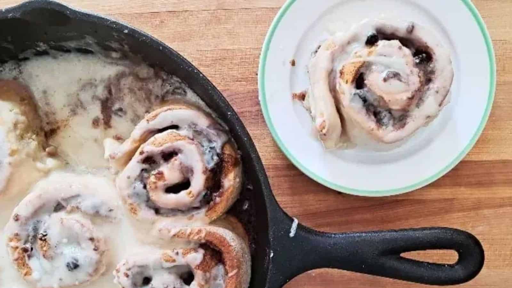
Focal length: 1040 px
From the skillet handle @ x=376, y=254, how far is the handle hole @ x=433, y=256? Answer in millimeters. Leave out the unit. 173
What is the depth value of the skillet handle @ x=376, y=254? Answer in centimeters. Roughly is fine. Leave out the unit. 60
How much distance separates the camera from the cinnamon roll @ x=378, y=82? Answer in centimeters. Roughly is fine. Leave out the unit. 70
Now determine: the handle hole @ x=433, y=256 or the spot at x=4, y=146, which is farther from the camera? handle hole @ x=433, y=256
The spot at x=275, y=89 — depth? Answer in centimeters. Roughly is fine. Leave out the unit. 75
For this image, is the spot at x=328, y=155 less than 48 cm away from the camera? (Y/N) N
